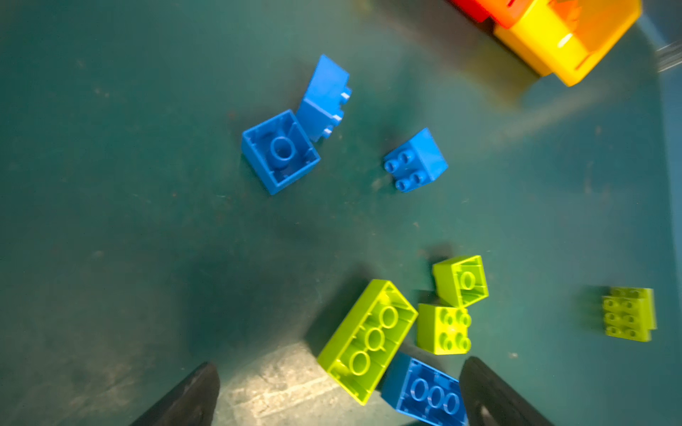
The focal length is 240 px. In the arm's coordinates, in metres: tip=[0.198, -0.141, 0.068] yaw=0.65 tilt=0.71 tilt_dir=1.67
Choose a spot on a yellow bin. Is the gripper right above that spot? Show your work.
Yellow bin: at (564, 34)
Spot straight below the gripper: (293, 329)
Offset right in the picture ~ 0.252 m
Offset up in the picture ~ 0.247 m
Picture right, in the arm's axes = (cos(yaw), sin(yaw)) = (cos(0.65), sin(0.65)) = (0.796, 0.605)
Picture up, in the arm's axes = (-sin(yaw), cos(yaw)) = (-0.605, 0.796)
Move = offset right * picture right + offset up * picture up = 0.252 * (0.796, 0.605) + 0.247 * (-0.605, 0.796) = (0.051, 0.349) m
Target = tip + move = (0.198, -0.141) + (0.051, 0.349) = (0.249, 0.208) m
Length of the move = sqrt(0.051**2 + 0.349**2) = 0.353 m
Lined up (within 0.02 m)? 0.353 >= 0.02, so no
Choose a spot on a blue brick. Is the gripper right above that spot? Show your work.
Blue brick: at (278, 149)
Spot straight below the gripper: (293, 329)
Offset right in the picture ~ -0.016 m
Offset up in the picture ~ 0.100 m
Picture right, in the arm's axes = (cos(yaw), sin(yaw)) = (cos(0.65), sin(0.65)) = (0.796, 0.605)
Picture up, in the arm's axes = (-sin(yaw), cos(yaw)) = (-0.605, 0.796)
Move = offset right * picture right + offset up * picture up = -0.016 * (0.796, 0.605) + 0.100 * (-0.605, 0.796) = (-0.073, 0.070) m
Target = tip + move = (0.198, -0.141) + (-0.073, 0.070) = (0.125, -0.071) m
Length of the move = sqrt((-0.073)**2 + 0.070**2) = 0.101 m
Lined up (within 0.02 m)? 0.101 >= 0.02, so no
